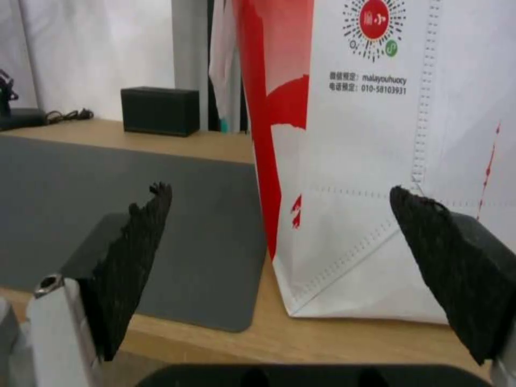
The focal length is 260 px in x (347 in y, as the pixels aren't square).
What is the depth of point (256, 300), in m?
0.269
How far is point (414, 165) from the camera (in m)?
0.205
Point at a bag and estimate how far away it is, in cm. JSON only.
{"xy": [375, 95], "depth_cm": 19.8}
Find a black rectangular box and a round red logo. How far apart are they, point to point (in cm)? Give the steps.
Black rectangular box: at (158, 110), depth ≈ 77.1 cm
Round red logo: at (375, 30), depth ≈ 19.1 cm
Difference across the image ≈ 39.3 cm
Depth difference = 77.1 − 19.1 = 58.0 cm
Total distance = √(difference across the image² + depth difference²) = √(39.3² + 58.0²) = 70.1 cm
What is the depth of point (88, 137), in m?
0.732
